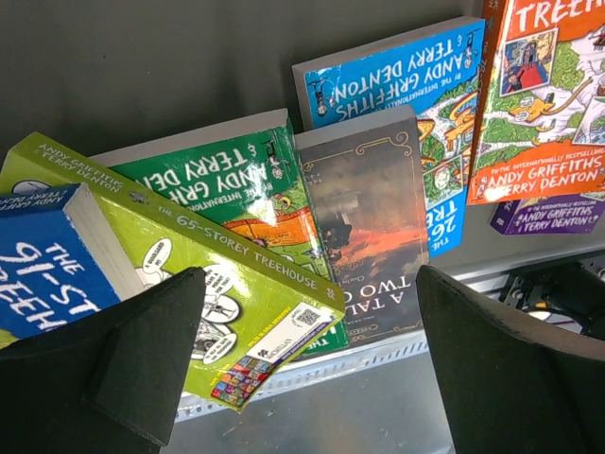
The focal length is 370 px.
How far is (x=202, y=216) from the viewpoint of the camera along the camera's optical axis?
21.2cm

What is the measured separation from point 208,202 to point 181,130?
5.4cm

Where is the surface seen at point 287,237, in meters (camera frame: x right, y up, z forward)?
(-0.012, -0.006, 0.223)

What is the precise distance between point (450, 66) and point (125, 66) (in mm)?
199

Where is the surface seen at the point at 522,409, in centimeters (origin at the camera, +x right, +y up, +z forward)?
(4.4, -3.7, 7.5)

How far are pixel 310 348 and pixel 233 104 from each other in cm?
19.5

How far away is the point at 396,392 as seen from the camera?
20.30 inches

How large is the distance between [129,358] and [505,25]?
0.283 metres

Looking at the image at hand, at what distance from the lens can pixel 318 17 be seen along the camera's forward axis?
0.217 meters

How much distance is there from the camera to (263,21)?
8.19 inches

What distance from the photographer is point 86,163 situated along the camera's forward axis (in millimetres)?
182

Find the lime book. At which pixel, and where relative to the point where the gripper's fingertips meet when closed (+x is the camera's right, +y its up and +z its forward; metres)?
(246, 295), offset (-0.038, -0.022, 0.072)

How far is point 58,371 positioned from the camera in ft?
0.214

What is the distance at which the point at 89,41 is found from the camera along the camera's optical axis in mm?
185

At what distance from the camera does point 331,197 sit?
0.239m

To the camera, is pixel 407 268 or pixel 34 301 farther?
pixel 407 268

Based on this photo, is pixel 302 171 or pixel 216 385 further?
pixel 216 385

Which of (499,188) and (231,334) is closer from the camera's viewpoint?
(231,334)
